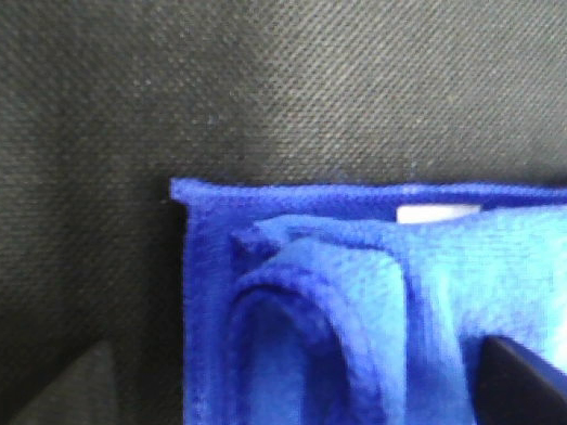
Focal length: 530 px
Query: Which vertical direction in the frame gets the towel at (339, 319) over to the small white tag?
Result: up
Query: If the gripper moves to the left, does it get farther from the small white tag?
Result: yep
Query: Would the fingertips stop short of being level with the small white tag if the gripper moved 47 mm the way it points?
Result: nope
